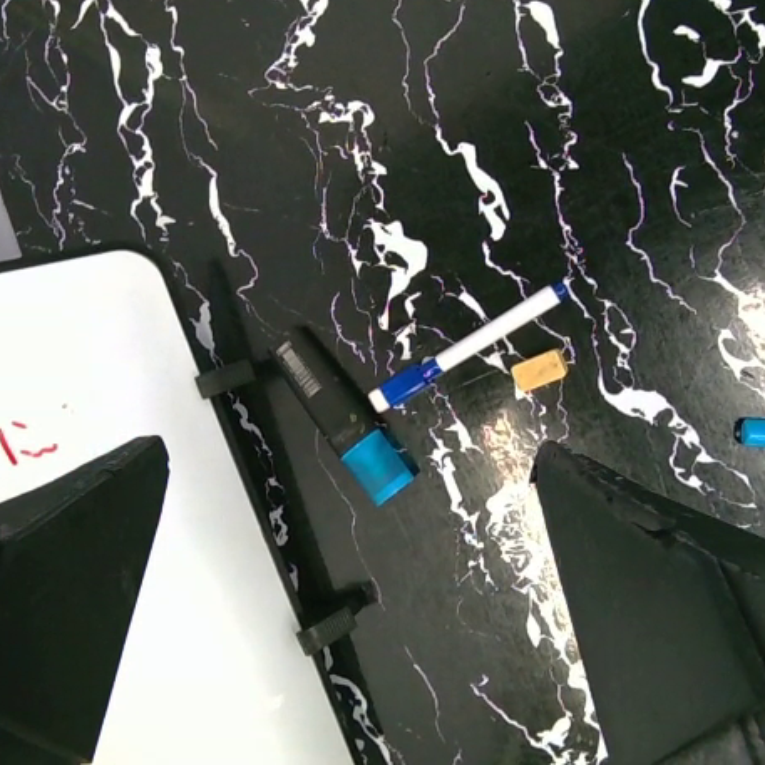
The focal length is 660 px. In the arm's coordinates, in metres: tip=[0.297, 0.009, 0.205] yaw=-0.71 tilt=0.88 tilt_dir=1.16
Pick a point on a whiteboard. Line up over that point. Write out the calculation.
Whiteboard: pixel (24, 382)
Spot straight below the gripper: (484, 395)
Error right in the image ~ -0.199 m
Error up in the image ~ 0.006 m
Image right, in the arm's axes = (cos(yaw), sin(yaw)) = (cos(-0.71), sin(-0.71)) = (0.758, -0.652)
Image up, in the arm's axes = (-sin(yaw), cos(yaw)) = (0.652, 0.758)
Move = error right * image right + error up * image up = -0.199 * (0.758, -0.652) + 0.006 * (0.652, 0.758) = (-0.147, 0.134) m
Goal = tip + move = (0.297, 0.009) + (-0.147, 0.134) = (0.150, 0.143) m
Length of the move = sqrt((-0.147)**2 + 0.134**2) = 0.199 m
Lined up before the move (within 0.02 m)? 0.199 >= 0.02, so no
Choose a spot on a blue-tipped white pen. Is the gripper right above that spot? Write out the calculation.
Blue-tipped white pen: pixel (466, 352)
Spot straight below the gripper: (484, 395)
Error right in the image ~ -0.008 m
Error up in the image ~ 0.021 m
Image right, in the arm's axes = (cos(yaw), sin(yaw)) = (cos(-0.71), sin(-0.71)) = (0.758, -0.652)
Image up, in the arm's axes = (-sin(yaw), cos(yaw)) = (0.652, 0.758)
Move = error right * image right + error up * image up = -0.008 * (0.758, -0.652) + 0.021 * (0.652, 0.758) = (0.008, 0.021) m
Goal = tip + move = (0.297, 0.009) + (0.008, 0.021) = (0.305, 0.030) m
Length of the move = sqrt(0.008**2 + 0.021**2) = 0.022 m
Lined up (within 0.02 m)? 0.022 >= 0.02, so no
